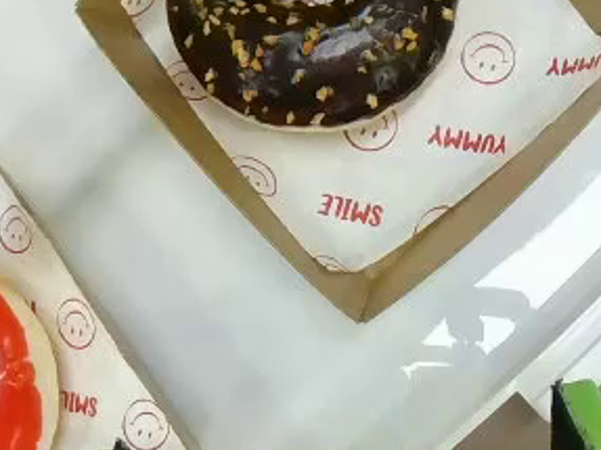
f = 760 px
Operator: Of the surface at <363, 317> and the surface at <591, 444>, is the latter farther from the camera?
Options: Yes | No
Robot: No
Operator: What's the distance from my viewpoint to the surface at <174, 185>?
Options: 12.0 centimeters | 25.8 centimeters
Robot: 25.8 centimeters
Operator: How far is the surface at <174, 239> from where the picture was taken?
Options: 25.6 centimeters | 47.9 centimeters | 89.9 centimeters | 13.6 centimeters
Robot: 25.6 centimeters
